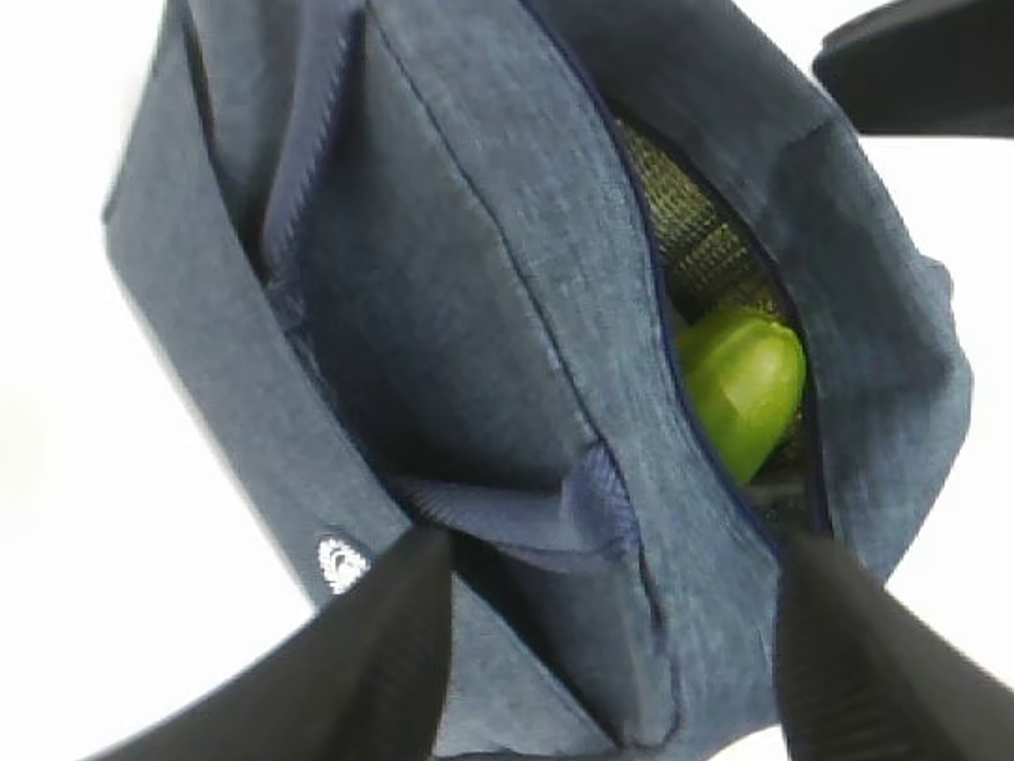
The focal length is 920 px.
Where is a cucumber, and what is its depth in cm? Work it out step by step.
Pixel: (748, 388)
Edge pixels: (709, 315), (785, 440)
Size in the image = sqrt((785 - 709)^2 + (440 - 315)^2) = 146 px
Physical size: about 3.5 cm
Distance from the camera = focal length * physical size / size in the image = 920 * 3.5 / 146 = 22.1 cm
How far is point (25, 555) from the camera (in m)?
0.299
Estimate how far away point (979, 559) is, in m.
0.428
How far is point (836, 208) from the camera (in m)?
0.211
